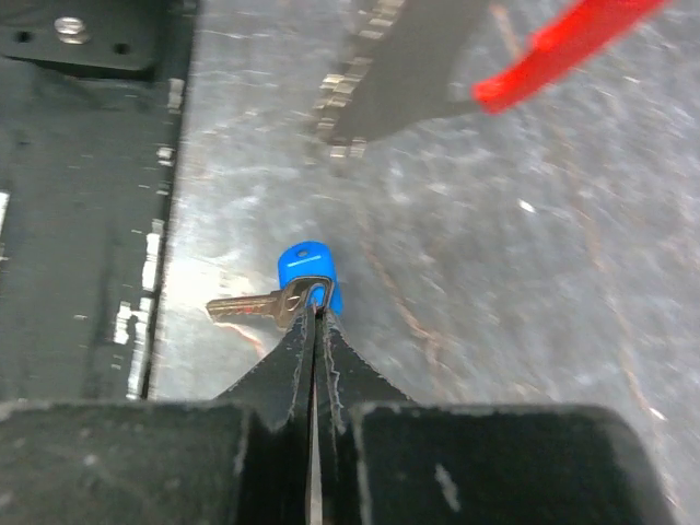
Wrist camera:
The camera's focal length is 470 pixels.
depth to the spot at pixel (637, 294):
9 in
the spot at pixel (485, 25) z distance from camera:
10 in
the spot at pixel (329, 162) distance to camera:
8 in
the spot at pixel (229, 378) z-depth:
7 in
